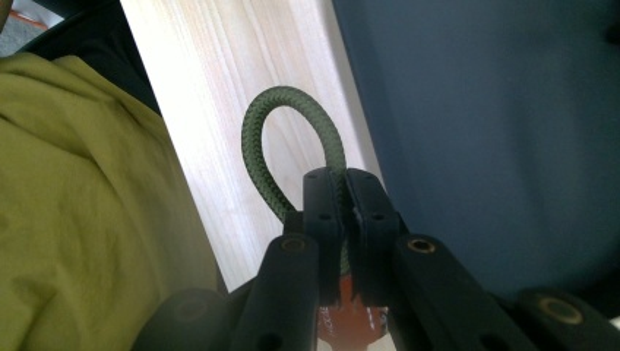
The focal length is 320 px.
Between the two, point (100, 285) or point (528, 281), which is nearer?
point (528, 281)

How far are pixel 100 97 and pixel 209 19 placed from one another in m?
0.143

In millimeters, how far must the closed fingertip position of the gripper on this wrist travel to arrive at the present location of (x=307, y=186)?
18

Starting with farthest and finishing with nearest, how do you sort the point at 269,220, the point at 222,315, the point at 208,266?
the point at 208,266 > the point at 269,220 > the point at 222,315

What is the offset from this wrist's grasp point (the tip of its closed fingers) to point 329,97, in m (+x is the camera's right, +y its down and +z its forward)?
(0.004, -0.056, 0.090)

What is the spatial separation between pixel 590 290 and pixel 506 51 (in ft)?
0.512

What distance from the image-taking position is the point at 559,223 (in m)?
0.193

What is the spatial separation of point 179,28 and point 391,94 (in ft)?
0.473

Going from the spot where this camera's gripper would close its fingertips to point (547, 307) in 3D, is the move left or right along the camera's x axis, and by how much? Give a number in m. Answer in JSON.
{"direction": "right", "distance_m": 0.032}

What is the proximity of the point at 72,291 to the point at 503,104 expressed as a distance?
34.1 cm

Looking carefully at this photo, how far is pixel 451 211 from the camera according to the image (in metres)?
0.202

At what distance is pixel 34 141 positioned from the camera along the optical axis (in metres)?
0.261

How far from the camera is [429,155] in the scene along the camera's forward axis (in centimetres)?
19.8

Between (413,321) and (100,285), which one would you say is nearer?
(413,321)

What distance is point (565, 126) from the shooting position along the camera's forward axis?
18.4cm

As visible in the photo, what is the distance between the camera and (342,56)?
19.7cm

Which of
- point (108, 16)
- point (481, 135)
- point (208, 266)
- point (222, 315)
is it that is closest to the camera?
point (222, 315)

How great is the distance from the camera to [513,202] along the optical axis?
0.640ft

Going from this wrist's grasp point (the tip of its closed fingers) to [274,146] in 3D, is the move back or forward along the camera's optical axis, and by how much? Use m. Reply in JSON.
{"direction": "forward", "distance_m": 0.099}

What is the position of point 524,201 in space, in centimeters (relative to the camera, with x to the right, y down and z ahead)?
(13.2, 1.6, 19.4)

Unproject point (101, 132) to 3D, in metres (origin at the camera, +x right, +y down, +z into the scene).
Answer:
(-0.173, -0.036, 0.262)

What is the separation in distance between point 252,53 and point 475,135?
148mm

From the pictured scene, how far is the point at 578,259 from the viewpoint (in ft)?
0.640

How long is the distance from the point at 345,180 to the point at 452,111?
0.379 feet

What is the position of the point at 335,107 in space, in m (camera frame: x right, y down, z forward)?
(0.017, -0.043, 0.203)

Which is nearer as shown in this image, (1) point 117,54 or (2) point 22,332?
(2) point 22,332

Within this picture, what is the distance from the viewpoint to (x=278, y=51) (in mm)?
202
